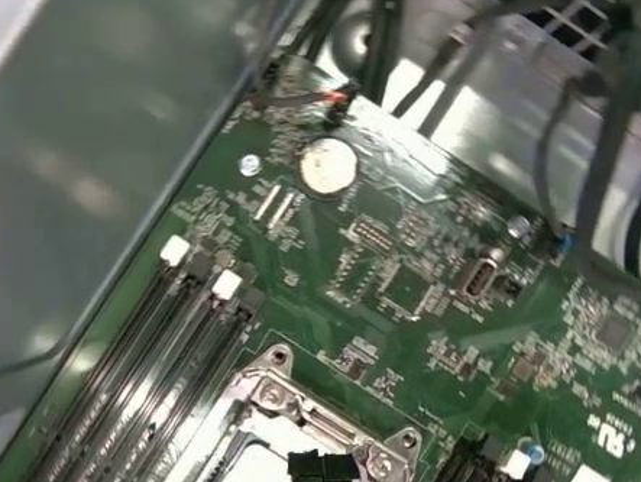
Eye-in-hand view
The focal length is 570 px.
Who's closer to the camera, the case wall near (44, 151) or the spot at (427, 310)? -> the case wall near (44, 151)
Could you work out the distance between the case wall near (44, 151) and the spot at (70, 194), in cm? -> 2.5 cm
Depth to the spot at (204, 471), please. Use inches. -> 7.8 in
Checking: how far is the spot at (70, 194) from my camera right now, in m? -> 0.125 m
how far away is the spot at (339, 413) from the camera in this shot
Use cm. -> 20.5 cm
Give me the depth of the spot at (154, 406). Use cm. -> 19.9 cm
